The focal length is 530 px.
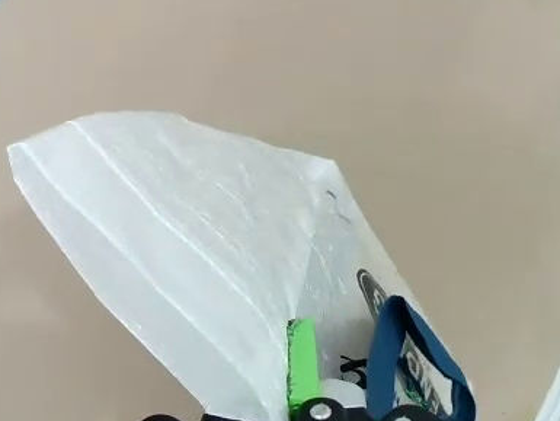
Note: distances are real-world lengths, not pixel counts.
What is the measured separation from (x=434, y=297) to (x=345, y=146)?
0.147 metres

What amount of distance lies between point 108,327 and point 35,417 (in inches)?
3.29

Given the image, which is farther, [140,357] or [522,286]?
[522,286]

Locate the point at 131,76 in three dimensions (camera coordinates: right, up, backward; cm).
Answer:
(-10.4, 9.3, -35.1)

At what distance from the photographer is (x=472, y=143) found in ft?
1.479

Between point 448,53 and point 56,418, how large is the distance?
0.438 m

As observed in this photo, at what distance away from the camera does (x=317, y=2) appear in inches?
15.97

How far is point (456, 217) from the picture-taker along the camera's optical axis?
0.438m

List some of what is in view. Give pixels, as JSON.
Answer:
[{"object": "shopping bag", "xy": [181, 238]}, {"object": "navy handle", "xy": [419, 356]}]

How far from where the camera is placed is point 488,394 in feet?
1.445

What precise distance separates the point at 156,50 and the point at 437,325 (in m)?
0.312

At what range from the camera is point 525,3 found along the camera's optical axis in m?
0.497

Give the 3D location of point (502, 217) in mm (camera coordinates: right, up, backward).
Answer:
(205, -7, -457)

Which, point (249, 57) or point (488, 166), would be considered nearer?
point (249, 57)

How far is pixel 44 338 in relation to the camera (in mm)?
321

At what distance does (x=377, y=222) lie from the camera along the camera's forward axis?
1.347ft

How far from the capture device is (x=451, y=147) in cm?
44.1

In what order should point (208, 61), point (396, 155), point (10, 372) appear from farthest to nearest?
1. point (396, 155)
2. point (208, 61)
3. point (10, 372)
